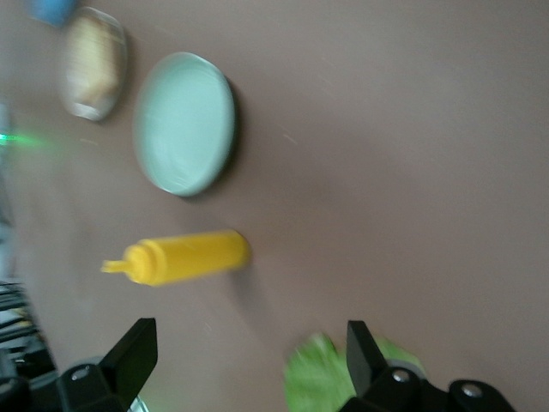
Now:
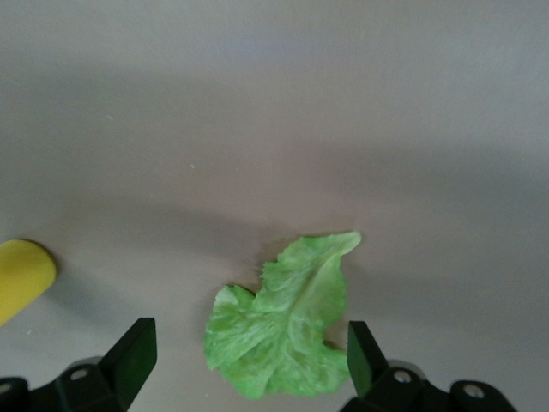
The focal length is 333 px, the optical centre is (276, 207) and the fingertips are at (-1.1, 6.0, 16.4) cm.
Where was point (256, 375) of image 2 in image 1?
[303, 398]
